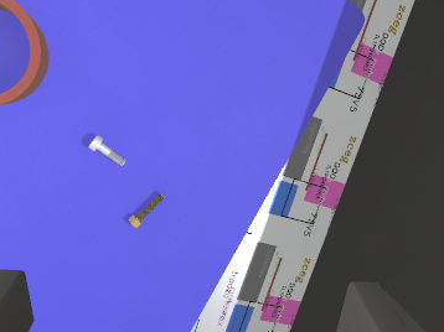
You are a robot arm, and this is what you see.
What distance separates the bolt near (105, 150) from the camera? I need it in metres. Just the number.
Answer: 0.336
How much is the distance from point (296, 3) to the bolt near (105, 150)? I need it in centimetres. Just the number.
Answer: 25.0
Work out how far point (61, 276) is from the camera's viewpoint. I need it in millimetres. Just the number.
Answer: 359
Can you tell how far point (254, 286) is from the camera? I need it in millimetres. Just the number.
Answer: 439
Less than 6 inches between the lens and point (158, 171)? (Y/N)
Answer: N.
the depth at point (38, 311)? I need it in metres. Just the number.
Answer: 0.358
